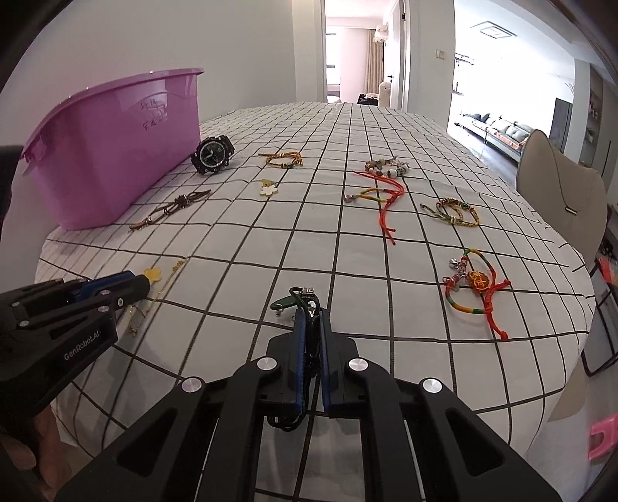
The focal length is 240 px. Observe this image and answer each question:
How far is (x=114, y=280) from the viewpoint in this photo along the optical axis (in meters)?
0.129

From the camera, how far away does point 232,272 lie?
171 millimetres

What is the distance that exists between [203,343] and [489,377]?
0.581 feet

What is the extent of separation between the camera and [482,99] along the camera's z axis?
3.833m

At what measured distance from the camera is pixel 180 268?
0.175 meters

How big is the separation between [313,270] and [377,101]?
470.6cm

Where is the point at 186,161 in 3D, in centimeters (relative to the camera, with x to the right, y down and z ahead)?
(-23.6, -19.5, 38.3)

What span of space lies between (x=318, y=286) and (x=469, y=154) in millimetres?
530

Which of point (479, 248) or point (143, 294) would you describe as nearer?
point (143, 294)

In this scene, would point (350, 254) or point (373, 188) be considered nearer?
point (350, 254)

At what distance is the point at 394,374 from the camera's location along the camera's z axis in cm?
11.3

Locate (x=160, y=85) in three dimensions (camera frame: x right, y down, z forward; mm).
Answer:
(-233, -278, 236)

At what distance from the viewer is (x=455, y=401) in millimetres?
52

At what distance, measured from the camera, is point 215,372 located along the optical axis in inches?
4.55

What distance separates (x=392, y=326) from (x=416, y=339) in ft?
0.055

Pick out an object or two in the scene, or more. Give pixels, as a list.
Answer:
- chair [560,185]
- knotted bracelet [475,286]

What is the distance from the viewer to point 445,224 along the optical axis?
21.0 centimetres

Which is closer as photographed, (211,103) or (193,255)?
(193,255)
